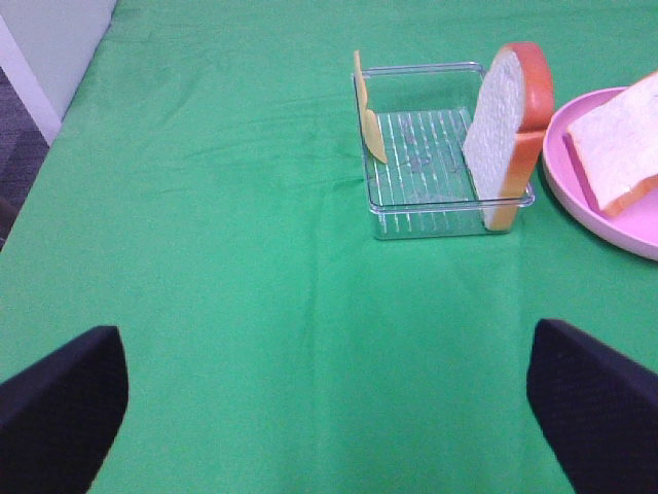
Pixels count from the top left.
What depth does the camera see the spot at pixel (400, 154) at in cm?
Roughly 51.1 cm.
Using depth, how far is the spot at pixel (448, 430) from the spot at pixel (588, 110) in cm?
Roughly 35.5 cm.
The spot at pixel (179, 427) is how far from the camera in cm?
Roughly 35.1 cm.
Estimate how far from the lens the spot at pixel (78, 210) is. (Unit: cm)
Roughly 47.9 cm.
How far into the scene is the spot at pixel (588, 110), counting from the camera in cm?
Roughly 51.5 cm.
How far into the scene is the spot at pixel (95, 450), counting from the camera in cm?
Roughly 10.5 cm.
